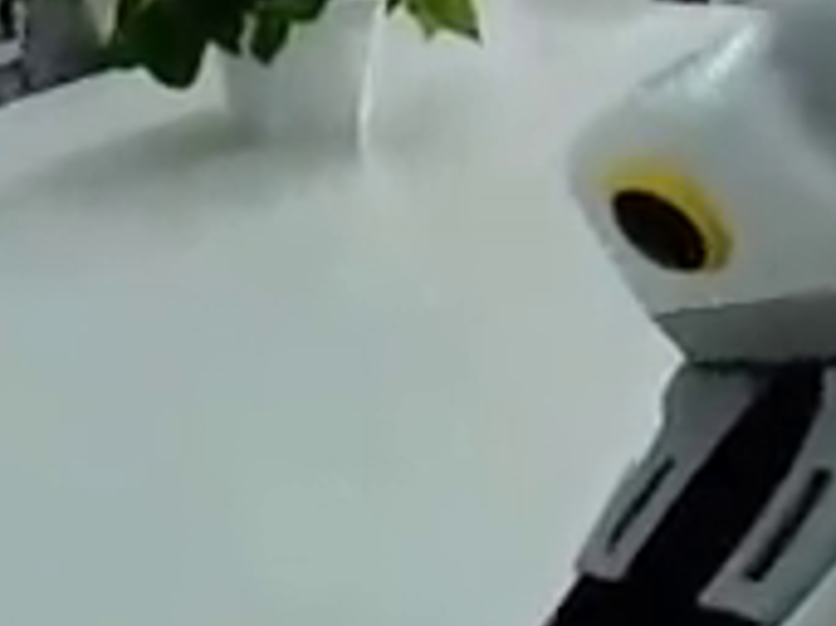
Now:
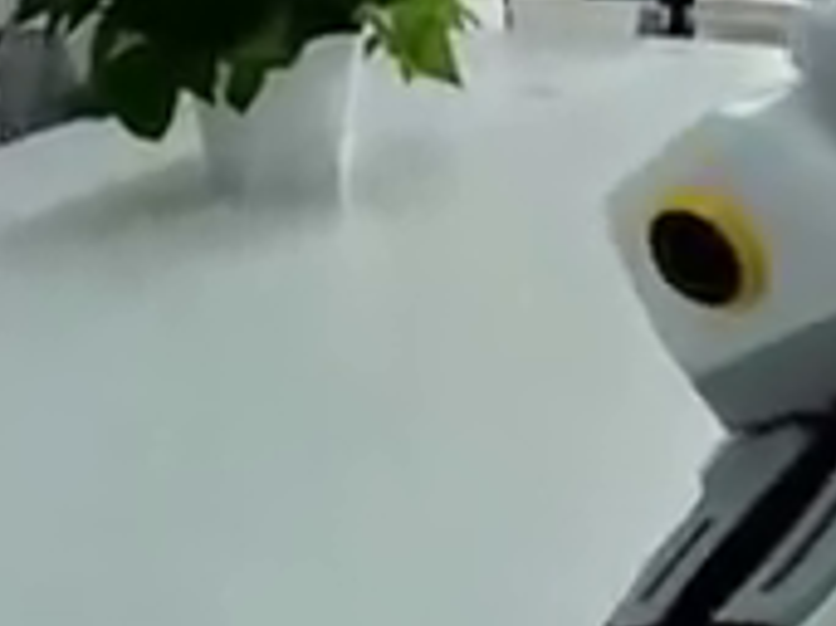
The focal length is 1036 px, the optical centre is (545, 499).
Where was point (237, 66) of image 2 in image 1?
[263, 18]
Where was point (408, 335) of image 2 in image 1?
[428, 271]
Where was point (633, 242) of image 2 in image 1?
moved
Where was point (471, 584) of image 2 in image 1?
[490, 490]
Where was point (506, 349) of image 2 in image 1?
[522, 286]
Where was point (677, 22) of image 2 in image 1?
out of view
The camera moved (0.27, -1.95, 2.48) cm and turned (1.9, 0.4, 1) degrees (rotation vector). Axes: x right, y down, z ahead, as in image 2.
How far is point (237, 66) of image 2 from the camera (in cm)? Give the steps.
Same point in image 1: (263, 18)
Lens distortion: too large to triangulate
Depth by eye ~ 71.6 cm
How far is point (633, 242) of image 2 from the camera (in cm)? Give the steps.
Same point in image 1: it moved, so can't triangulate
Depth by eye ~ 20.9 cm
